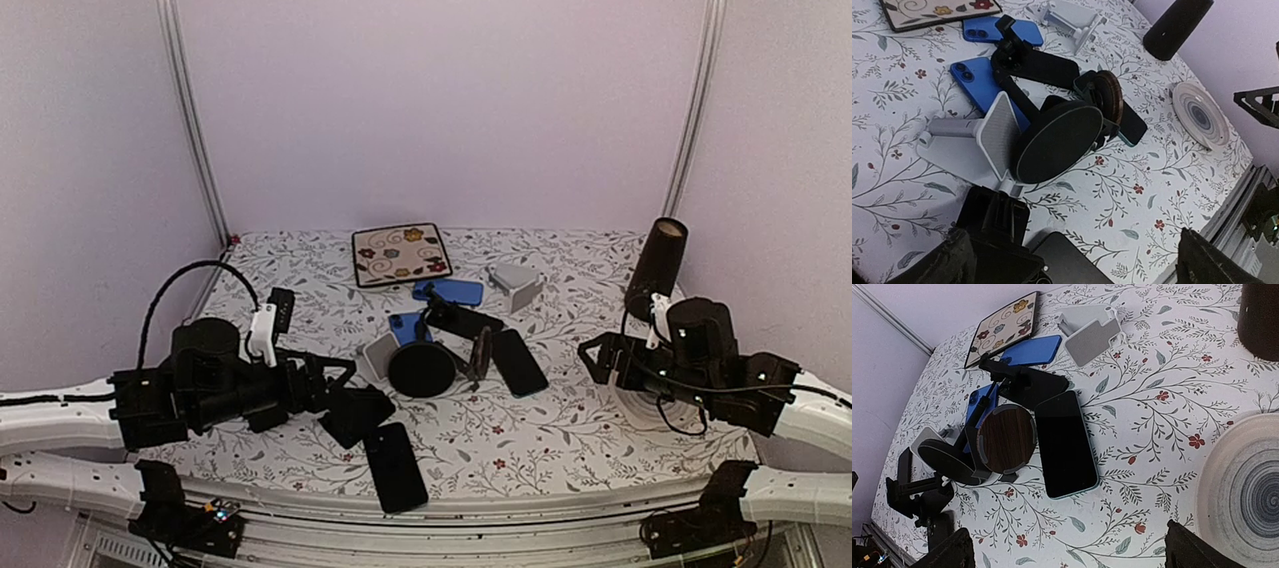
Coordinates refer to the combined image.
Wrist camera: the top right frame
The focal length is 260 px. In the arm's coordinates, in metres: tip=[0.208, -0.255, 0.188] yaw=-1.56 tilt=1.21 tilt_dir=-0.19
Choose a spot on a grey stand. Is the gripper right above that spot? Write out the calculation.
Grey stand: at (985, 142)
Spot straight below the gripper: (1012, 268)
Gap right in the picture: about -0.035 m
Gap up in the picture: about 0.100 m
Picture right, in the arm's axes = (cos(yaw), sin(yaw)) = (cos(-1.56), sin(-1.56)) = (0.011, -1.000)
Picture up, in the arm's axes = (-sin(yaw), cos(yaw)) = (1.000, 0.011)
Move = gap right * picture right + gap up * picture up = -0.035 * (0.011, -1.000) + 0.100 * (1.000, 0.011) = (0.100, 0.036) m
New position = tip + move = (0.208, -0.255) + (0.100, 0.036) = (0.308, -0.219) m
Length of the move = sqrt(0.100^2 + 0.036^2) = 0.106 m
Lined up (within 0.02 m)? 0.106 >= 0.02, so no
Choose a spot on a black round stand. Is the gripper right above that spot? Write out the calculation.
Black round stand: at (1058, 142)
Spot straight below the gripper: (1012, 268)
Gap right in the picture: about 0.036 m
Gap up in the picture: about 0.130 m
Picture right, in the arm's axes = (cos(yaw), sin(yaw)) = (cos(-1.56), sin(-1.56)) = (0.011, -1.000)
Picture up, in the arm's axes = (-sin(yaw), cos(yaw)) = (1.000, 0.011)
Move = gap right * picture right + gap up * picture up = 0.036 * (0.011, -1.000) + 0.130 * (1.000, 0.011) = (0.130, -0.035) m
New position = tip + move = (0.208, -0.255) + (0.130, -0.035) = (0.338, -0.290) m
Length of the move = sqrt(0.130^2 + (-0.035)^2) = 0.135 m
Lined up (within 0.02 m)? 0.135 >= 0.02, so no
